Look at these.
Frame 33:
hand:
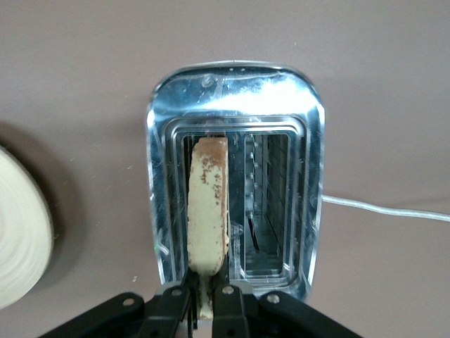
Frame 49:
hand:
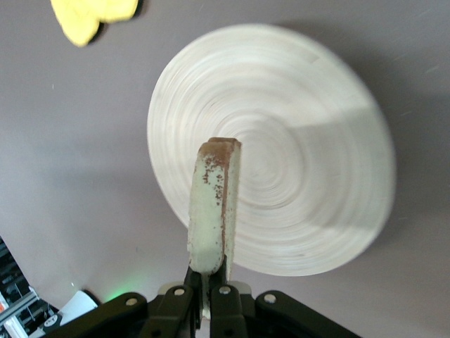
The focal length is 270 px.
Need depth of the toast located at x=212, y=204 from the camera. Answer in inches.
The distance from the camera to the toast located at x=212, y=204 is 6.8 inches.

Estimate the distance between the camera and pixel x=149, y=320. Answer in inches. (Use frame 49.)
The depth of pixel x=149, y=320 is 3.7 inches.

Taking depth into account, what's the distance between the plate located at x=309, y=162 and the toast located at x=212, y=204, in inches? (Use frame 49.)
The Euclidean distance from the plate located at x=309, y=162 to the toast located at x=212, y=204 measures 6.2 inches.

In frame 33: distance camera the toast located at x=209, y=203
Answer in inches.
Looking through the camera, the toast located at x=209, y=203 is about 5.1 inches away.

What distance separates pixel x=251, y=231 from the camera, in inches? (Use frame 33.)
The picture puts pixel x=251, y=231 at a depth of 13.6 inches.

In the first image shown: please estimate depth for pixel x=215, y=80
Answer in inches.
The depth of pixel x=215, y=80 is 8.4 inches.

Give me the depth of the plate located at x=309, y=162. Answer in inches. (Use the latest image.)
From where the picture was taken, the plate located at x=309, y=162 is about 11.5 inches away.

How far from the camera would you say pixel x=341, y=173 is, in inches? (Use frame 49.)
The range from the camera to pixel x=341, y=173 is 10.7 inches.

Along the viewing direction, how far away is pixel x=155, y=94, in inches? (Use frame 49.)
Pixel x=155, y=94 has a depth from the camera of 13.8 inches.

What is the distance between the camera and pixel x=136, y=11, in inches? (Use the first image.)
The camera sees pixel x=136, y=11 at a depth of 14.1 inches.

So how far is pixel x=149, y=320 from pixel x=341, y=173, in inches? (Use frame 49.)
Pixel x=341, y=173 lies at a distance from pixel x=149, y=320 of about 9.2 inches.

